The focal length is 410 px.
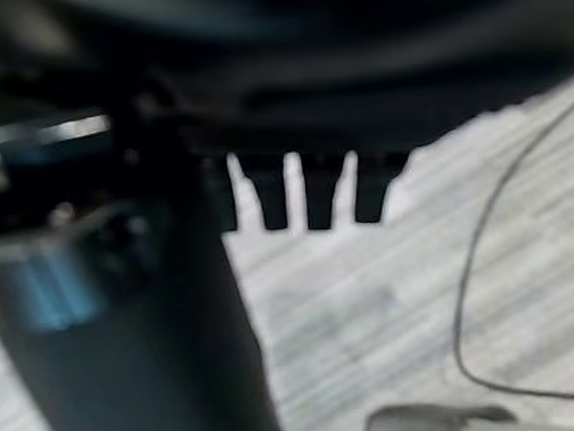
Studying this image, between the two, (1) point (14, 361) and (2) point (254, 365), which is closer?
(1) point (14, 361)

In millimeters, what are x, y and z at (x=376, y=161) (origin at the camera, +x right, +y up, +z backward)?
(27, 17, -124)

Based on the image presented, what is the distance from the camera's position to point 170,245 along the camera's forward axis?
0.248 feet

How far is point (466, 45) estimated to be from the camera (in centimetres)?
6.0

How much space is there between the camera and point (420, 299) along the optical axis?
1.934 ft

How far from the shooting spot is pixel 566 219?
56.8 cm

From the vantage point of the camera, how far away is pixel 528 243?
1.879 ft

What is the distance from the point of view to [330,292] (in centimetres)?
62.2

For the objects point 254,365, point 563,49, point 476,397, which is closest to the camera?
point 563,49

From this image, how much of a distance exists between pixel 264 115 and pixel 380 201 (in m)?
0.086

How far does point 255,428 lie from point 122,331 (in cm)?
4.8

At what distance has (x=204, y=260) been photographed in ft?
0.273

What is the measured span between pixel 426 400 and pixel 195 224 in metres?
0.588

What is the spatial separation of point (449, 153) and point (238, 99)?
62.3 centimetres

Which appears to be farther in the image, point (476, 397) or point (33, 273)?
point (476, 397)

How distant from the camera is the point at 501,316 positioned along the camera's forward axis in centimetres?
56.2

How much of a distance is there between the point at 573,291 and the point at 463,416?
0.235m

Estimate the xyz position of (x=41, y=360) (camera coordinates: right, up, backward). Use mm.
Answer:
(-42, -25, -73)

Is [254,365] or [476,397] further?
[476,397]

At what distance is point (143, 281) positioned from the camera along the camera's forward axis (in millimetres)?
73

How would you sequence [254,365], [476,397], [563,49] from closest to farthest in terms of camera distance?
[563,49], [254,365], [476,397]

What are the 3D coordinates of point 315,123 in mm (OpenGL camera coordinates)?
(5, 16, -73)
